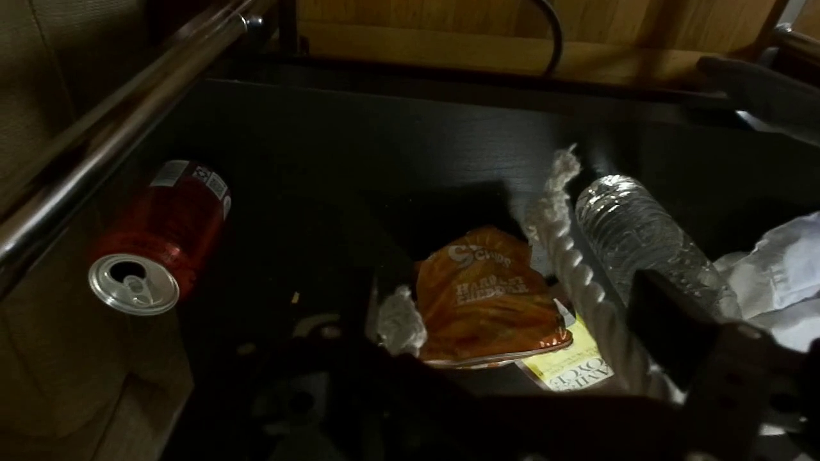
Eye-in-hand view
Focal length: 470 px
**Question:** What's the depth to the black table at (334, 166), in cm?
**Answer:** 39.7

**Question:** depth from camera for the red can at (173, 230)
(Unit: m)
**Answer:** 0.312

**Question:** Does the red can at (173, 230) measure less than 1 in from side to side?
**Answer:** no

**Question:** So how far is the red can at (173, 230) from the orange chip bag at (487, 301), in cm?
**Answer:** 23.5

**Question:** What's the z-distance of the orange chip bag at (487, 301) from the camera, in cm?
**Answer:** 37.8

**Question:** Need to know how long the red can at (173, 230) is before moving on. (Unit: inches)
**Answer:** 4.9

